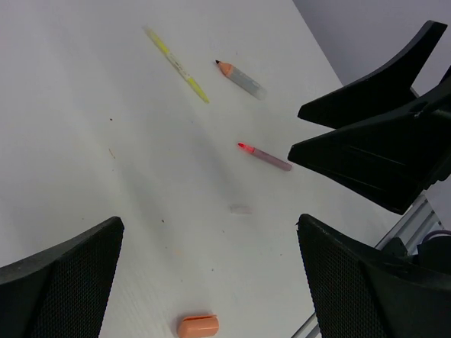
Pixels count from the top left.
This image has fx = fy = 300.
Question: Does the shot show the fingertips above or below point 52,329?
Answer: Above.

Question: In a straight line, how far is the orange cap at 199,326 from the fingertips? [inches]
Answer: 8.0 in.

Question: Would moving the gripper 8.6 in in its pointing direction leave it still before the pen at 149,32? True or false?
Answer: True.

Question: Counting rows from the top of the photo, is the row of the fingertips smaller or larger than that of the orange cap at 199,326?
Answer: Smaller.

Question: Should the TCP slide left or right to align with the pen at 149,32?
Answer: Left.

